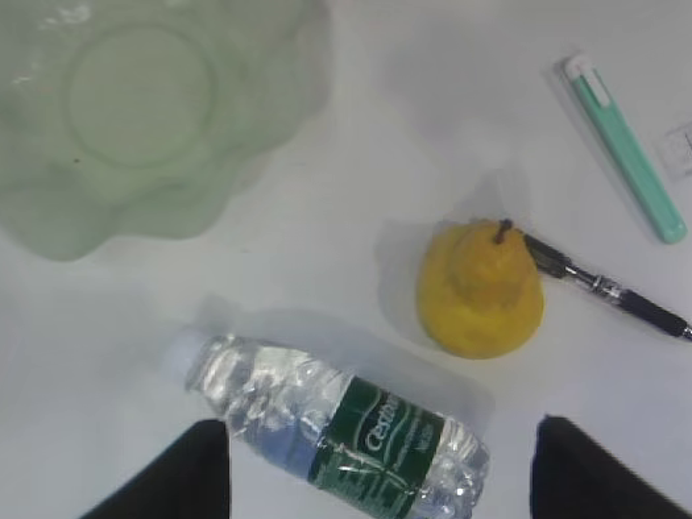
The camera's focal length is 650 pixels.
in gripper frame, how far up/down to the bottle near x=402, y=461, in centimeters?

Down: 11.4 centimetres.

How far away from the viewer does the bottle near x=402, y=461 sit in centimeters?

31.2 centimetres.

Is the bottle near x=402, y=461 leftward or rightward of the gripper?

Right.

